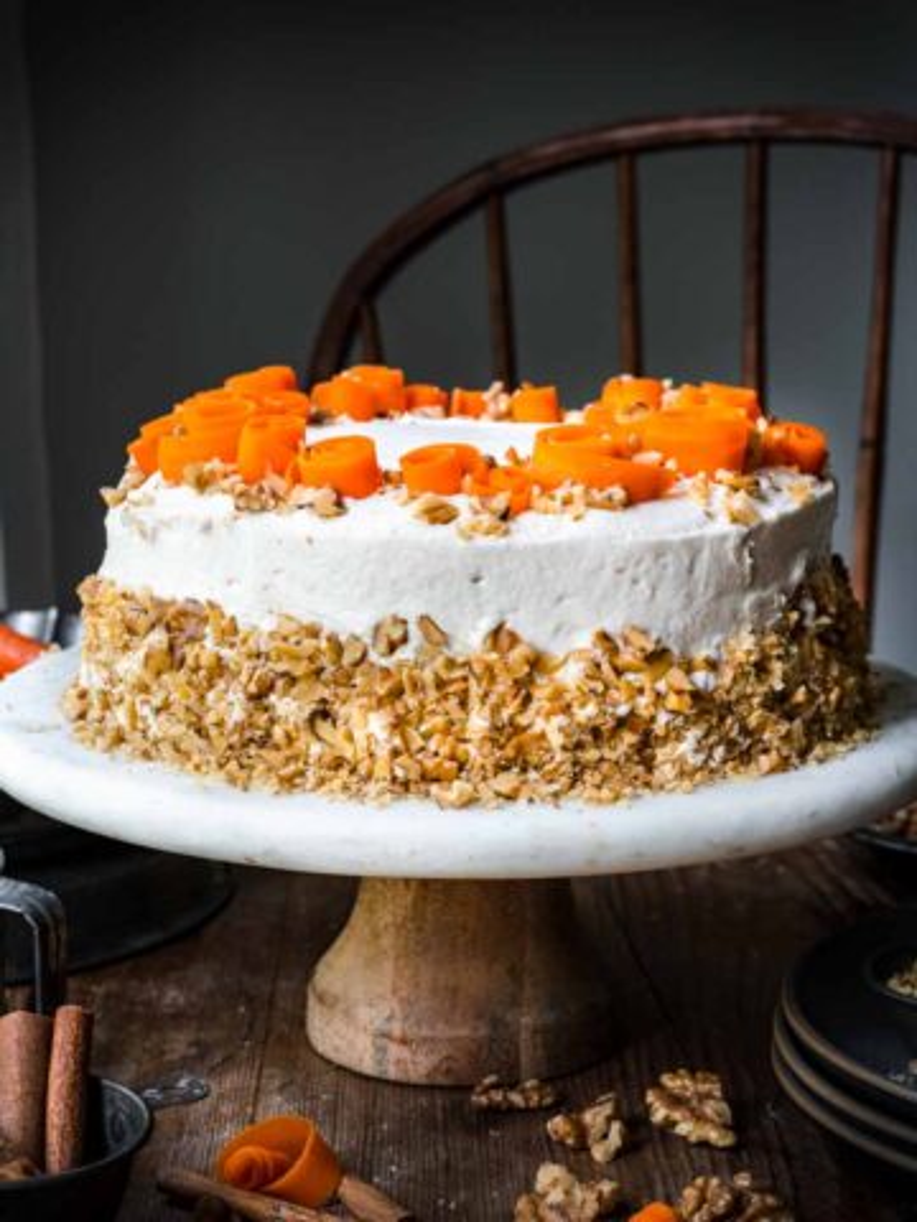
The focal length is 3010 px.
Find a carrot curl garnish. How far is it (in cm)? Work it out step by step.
Position in the image: (340, 467)
Edges: (291, 467), (380, 472)
Apparent size = sqrt((380 - 291)^2 + (472 - 467)^2) = 89 px
Real size ≈ 2.6 cm
Depth = focal length * real size / apparent size = 3010 * 2.6 / 89 = 87.9 cm
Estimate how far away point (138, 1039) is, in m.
0.917
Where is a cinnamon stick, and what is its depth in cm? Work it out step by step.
Position in the image: (67, 1088)
Edges: (59, 1172), (75, 1006)
Apparent size = sqrt((75 - 59)^2 + (1172 - 1006)^2) = 167 px
Real size ≈ 4.3 cm
Depth = focal length * real size / apparent size = 3010 * 4.3 / 167 = 77.5 cm
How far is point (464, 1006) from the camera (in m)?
0.909
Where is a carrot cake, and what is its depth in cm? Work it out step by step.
Position in the image: (472, 589)
Edges: (82, 589), (854, 604)
Apparent size = sqrt((854 - 82)^2 + (604 - 589)^2) = 772 px
Real size ≈ 22.4 cm
Depth = focal length * real size / apparent size = 3010 * 22.4 / 772 = 87.3 cm
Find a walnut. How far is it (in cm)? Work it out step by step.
Position in the image: (691, 1108)
Edges: (658, 1085), (734, 1136)
Apparent size = sqrt((734 - 658)^2 + (1136 - 1085)^2) = 92 px
Real size ≈ 2.6 cm
Depth = focal length * real size / apparent size = 3010 * 2.6 / 92 = 85.1 cm
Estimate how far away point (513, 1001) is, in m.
0.913
